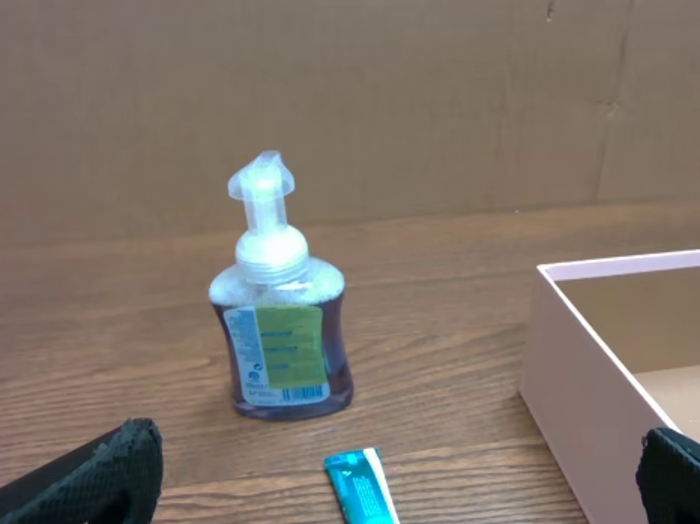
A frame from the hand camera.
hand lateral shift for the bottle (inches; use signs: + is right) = -2.9
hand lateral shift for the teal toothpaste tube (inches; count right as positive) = -1.2
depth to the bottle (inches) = 11.0
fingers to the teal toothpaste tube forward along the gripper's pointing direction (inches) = 5.4
